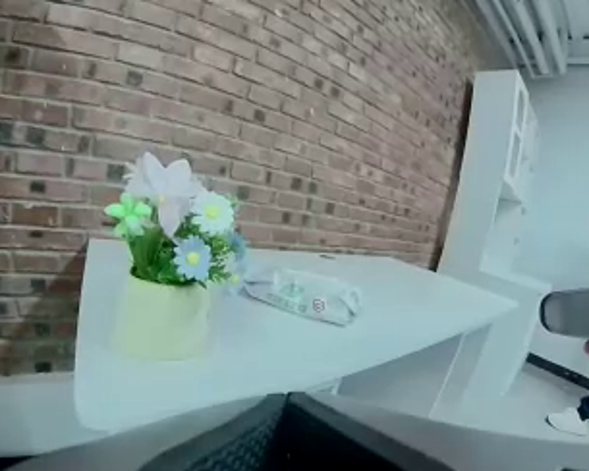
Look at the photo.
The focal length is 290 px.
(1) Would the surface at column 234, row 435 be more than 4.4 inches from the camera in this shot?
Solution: No
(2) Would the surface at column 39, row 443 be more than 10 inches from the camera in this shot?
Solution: Yes
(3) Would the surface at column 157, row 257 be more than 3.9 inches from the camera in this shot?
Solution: Yes
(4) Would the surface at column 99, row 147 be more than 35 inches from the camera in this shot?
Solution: No
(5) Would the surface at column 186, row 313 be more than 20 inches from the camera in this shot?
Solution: No
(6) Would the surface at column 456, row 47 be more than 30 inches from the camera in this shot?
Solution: Yes
